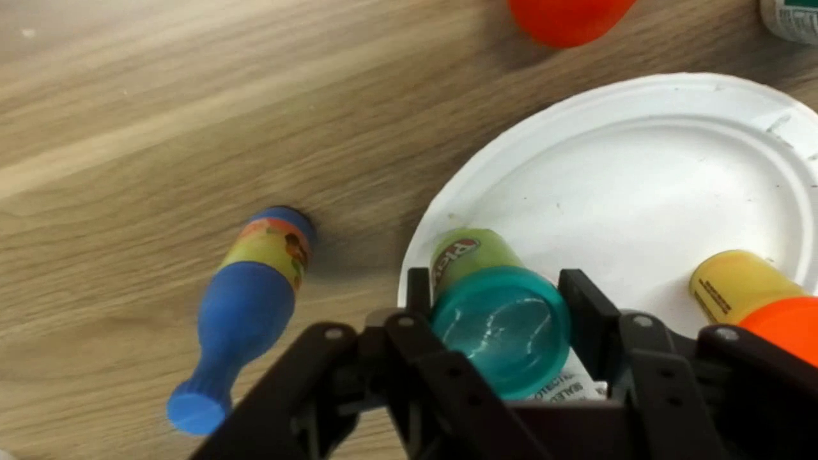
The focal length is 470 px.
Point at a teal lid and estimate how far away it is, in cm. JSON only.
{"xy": [501, 321], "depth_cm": 15.3}
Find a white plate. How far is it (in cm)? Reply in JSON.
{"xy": [652, 176], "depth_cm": 21.8}
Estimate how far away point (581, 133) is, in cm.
18.9
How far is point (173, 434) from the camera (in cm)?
29.5
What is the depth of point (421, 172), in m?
0.216
